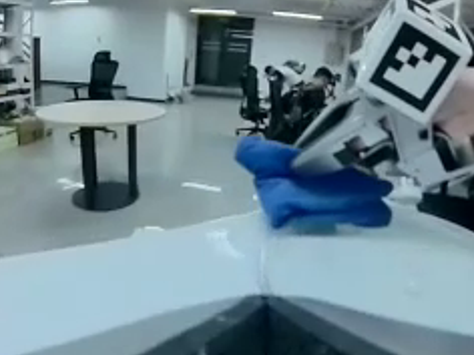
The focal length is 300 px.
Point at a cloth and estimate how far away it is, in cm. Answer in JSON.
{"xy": [346, 197], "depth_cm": 28.7}
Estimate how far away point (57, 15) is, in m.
5.380
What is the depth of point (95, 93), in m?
3.889
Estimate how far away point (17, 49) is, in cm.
349.5
